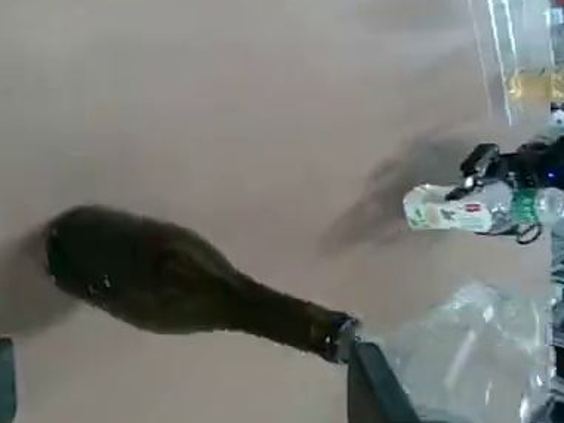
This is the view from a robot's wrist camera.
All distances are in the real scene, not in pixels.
point 199,3–point 224,166 distance: 18 centimeters.
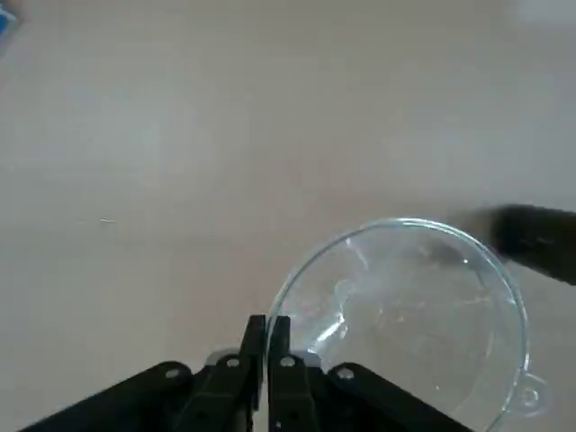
point 140,39–point 316,194 distance: 33 centimeters.
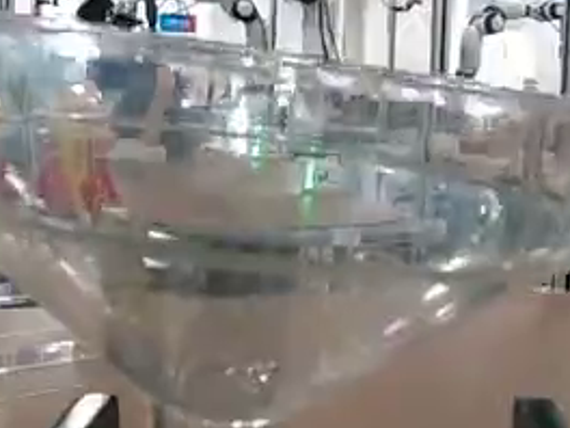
point 57,273–point 178,241 distance: 2 centimeters.
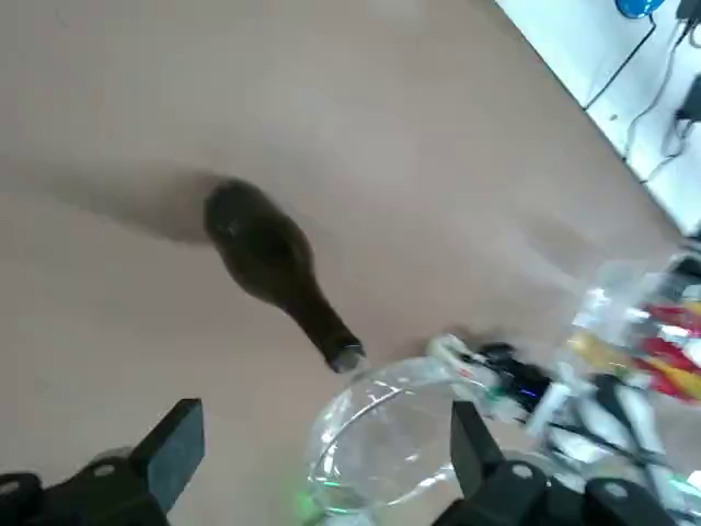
point 234,134–point 65,238 distance: 21 centimeters.
